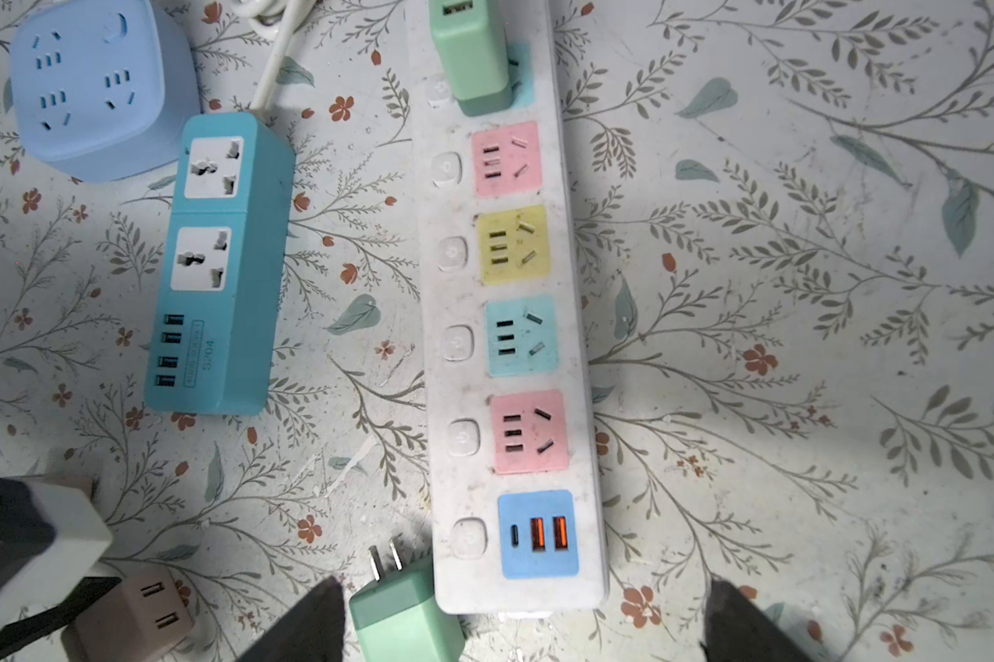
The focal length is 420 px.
Input: To separate the beige plug at pixel 127,628 from the green plug at pixel 469,54 by inserting the gripper between them, on which side of the green plug at pixel 469,54 does it enter in the image, left or right?
Output: Left
Input: From the camera's view, to catch the beige plug at pixel 127,628 before it topples sideways into the green plug at pixel 469,54, put the support on its right or left side?
Output: Right
Input: Compared with the beige plug at pixel 127,628, does the green plug at pixel 469,54 have more room between it and the photo's bottom edge?
Output: Yes
